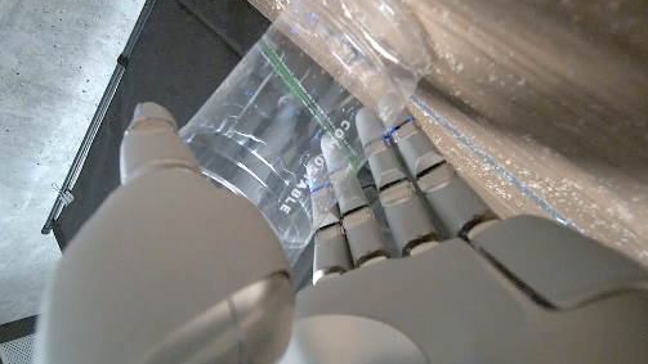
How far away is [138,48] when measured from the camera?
0.806m

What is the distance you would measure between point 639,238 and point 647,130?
77mm

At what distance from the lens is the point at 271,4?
37.6 centimetres

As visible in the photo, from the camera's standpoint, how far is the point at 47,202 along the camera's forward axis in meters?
1.005

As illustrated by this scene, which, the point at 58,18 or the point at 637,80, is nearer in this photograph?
the point at 637,80

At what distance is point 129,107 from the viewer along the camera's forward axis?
808mm

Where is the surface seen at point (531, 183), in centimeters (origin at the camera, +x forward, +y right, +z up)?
(16.0, 11.5, -0.1)

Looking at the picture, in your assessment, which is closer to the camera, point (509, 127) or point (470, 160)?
point (509, 127)

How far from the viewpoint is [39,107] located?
2.656 ft

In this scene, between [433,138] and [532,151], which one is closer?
[532,151]

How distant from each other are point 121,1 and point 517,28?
1.018 metres

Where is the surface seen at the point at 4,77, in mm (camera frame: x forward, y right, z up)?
(720, -795, 237)

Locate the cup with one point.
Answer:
(291, 118)

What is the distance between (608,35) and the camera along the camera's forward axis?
5.6 cm

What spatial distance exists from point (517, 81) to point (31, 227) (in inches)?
57.31

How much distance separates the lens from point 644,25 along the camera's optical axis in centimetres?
4.9

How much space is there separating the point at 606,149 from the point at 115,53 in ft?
3.586

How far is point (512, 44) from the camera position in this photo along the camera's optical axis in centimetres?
7.9
